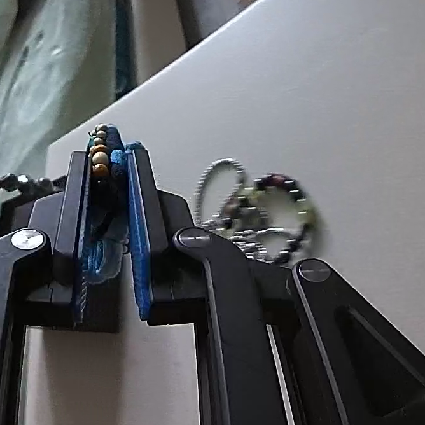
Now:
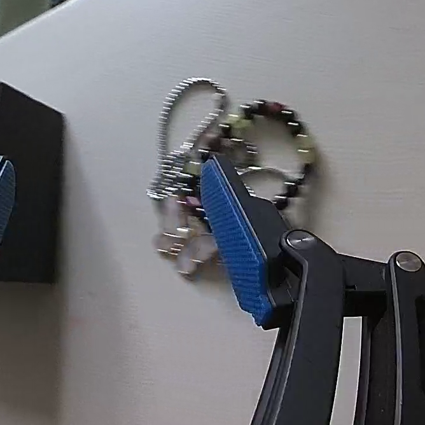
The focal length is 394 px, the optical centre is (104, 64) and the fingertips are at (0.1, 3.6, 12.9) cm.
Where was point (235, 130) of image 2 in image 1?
[251, 200]
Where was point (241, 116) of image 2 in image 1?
[255, 188]
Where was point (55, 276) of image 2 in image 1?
[118, 326]
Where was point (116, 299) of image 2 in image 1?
[165, 343]
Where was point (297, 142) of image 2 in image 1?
[297, 206]
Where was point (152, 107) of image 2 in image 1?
[189, 186]
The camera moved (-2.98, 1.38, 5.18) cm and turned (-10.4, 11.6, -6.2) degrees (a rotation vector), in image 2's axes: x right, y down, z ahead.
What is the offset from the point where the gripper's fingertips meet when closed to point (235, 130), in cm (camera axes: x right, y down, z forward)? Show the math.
Same point in image 1: (251, 200)
Lens distortion: too large to triangulate
Depth: about 18.3 cm
Right of the camera: about 6.4 cm
Down from the camera: about 3.2 cm
From the fingertips = (right, down, depth) - fingertips = (6.4, 3.2, 18.3) - (0.1, 3.6, 12.9) = (6.3, -0.4, 5.4) cm
Is that point where the fingertips would close? no
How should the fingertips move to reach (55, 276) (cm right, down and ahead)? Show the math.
Same point in image 1: (118, 326)
Lens distortion: too large to triangulate
Depth: about 20.9 cm
Right of the camera: about -2.9 cm
Down from the camera: about 12.6 cm
From the fingertips = (right, down, depth) - fingertips = (-2.9, 12.6, 20.9) - (0.1, 3.6, 12.9) = (-3.0, 9.0, 8.0) cm
Is that point where the fingertips would close? no
